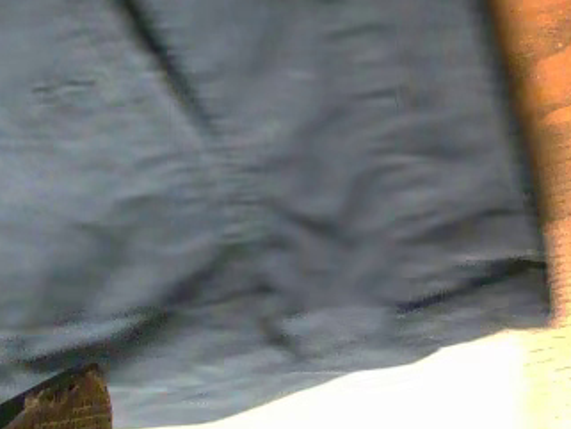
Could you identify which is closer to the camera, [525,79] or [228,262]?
[525,79]

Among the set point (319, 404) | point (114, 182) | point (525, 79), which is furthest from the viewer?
point (319, 404)

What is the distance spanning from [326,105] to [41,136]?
10.9 centimetres

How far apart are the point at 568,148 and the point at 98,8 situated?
173 millimetres

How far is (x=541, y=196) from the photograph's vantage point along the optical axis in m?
0.20

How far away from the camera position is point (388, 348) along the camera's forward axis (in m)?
0.24

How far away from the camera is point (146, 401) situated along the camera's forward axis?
28.0cm

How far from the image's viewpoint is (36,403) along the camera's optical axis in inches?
3.41

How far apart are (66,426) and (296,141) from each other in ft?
0.46

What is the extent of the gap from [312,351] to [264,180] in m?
0.08

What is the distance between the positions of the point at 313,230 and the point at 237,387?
8.7 cm

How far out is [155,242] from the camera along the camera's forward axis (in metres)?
0.24

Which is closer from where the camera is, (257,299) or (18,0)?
(18,0)

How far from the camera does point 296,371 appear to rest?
258 mm

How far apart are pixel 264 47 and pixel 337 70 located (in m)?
0.03

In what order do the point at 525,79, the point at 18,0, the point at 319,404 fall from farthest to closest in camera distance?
1. the point at 319,404
2. the point at 18,0
3. the point at 525,79

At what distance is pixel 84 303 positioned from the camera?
26.4 centimetres

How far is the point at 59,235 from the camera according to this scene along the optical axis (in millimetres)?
253

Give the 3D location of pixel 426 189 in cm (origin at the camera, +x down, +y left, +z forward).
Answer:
(-0.9, -5.3, 21.3)

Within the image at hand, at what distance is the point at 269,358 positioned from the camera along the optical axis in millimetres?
258

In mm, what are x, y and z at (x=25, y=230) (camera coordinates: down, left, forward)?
(6, 102, 255)

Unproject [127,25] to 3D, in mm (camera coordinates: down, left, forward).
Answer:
(-66, 54, 212)
